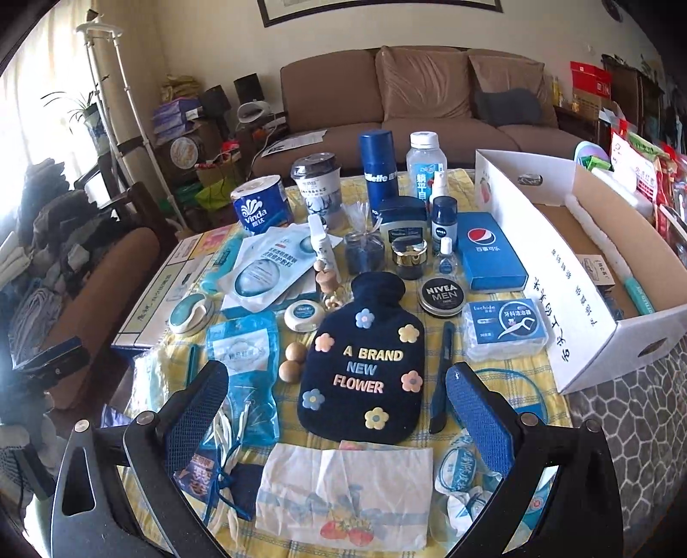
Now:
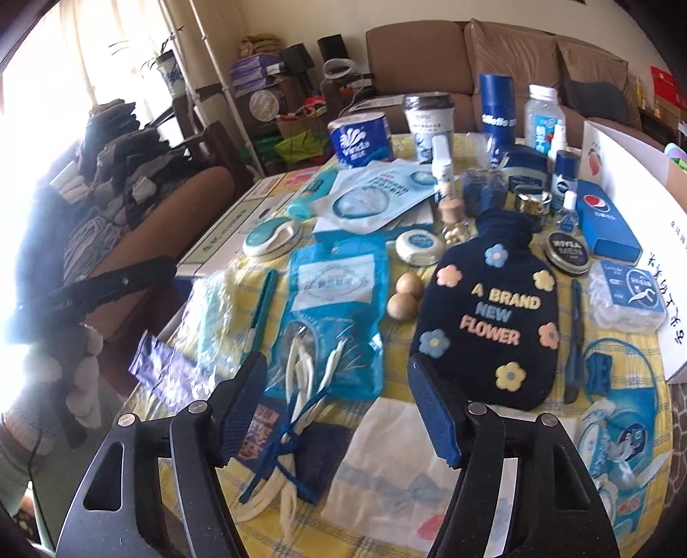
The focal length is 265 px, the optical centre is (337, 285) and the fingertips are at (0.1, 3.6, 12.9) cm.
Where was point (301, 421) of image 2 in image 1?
[228, 464]
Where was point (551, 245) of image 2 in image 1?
[424, 294]
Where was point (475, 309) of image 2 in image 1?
[346, 367]
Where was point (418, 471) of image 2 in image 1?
[309, 491]
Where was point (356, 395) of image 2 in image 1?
[263, 443]
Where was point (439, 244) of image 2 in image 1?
[319, 311]
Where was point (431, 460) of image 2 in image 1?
[317, 483]
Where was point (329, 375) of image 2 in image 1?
[242, 430]
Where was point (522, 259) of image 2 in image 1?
[389, 317]
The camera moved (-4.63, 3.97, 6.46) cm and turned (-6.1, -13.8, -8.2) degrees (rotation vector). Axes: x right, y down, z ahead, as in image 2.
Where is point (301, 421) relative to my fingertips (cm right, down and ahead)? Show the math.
Same point in image 1: (228, 464)
Lens distortion: too large to triangulate
Estimated depth ≈ 15.1 cm
Right of the camera ≈ -2.3 cm
Down from the camera ≈ 8.6 cm
Offset = (right, down, depth) - fingertips = (-2.3, 8.6, 15.1) - (0.1, 3.6, 12.9) = (-2.4, 5.0, 2.2) cm
Would closing now pinch that exact spot? no
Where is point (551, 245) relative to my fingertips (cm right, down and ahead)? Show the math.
Same point in image 1: (424, 294)
Lens distortion: too large to triangulate
Estimated depth ≈ 19.6 cm
Right of the camera ≈ 21.3 cm
Down from the camera ≈ -4.0 cm
Offset = (right, down, depth) - fingertips = (21.3, -4.0, 19.6) - (0.1, 3.6, 12.9) = (21.2, -7.6, 6.7) cm
Would closing now pinch that exact spot? no
